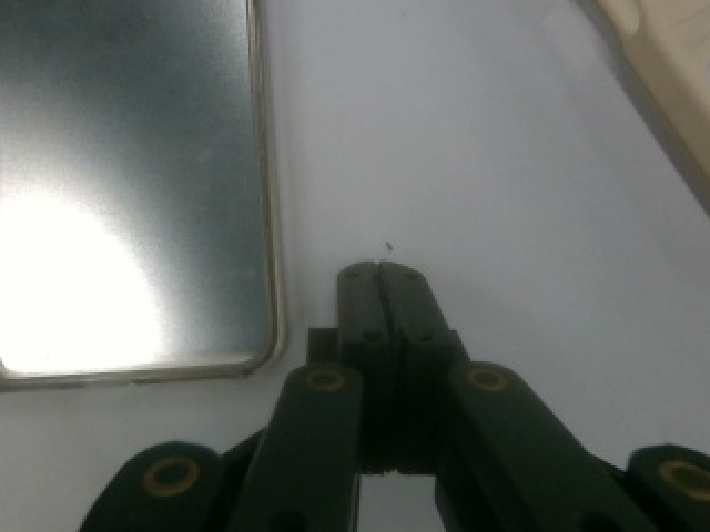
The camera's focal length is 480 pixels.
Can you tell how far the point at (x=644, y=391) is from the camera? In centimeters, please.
11.1
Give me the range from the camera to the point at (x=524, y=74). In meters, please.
0.116
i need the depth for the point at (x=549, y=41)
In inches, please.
4.6
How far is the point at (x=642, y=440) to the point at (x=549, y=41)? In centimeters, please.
9.4
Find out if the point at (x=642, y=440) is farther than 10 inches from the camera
No.
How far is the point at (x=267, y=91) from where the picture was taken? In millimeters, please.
117
